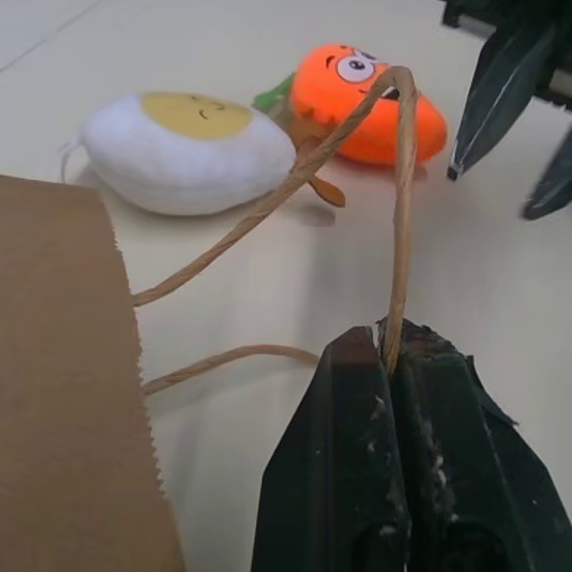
If a scanner read the photo column by column starting from the left, which would it reach first: the white egg plush at (183, 154) or the orange carrot plush at (335, 73)? the white egg plush
Which would survive longer if the image were gradually cropped from the left: the orange carrot plush at (335, 73) or the white egg plush at (183, 154)? the orange carrot plush
